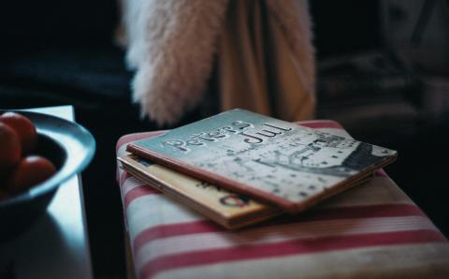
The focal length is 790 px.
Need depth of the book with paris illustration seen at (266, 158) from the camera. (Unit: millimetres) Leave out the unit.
1019
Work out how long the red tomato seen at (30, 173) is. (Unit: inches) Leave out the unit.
2.3
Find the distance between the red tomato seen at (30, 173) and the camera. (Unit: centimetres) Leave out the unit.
92.3
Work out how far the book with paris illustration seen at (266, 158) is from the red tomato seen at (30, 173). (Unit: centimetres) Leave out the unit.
29.6
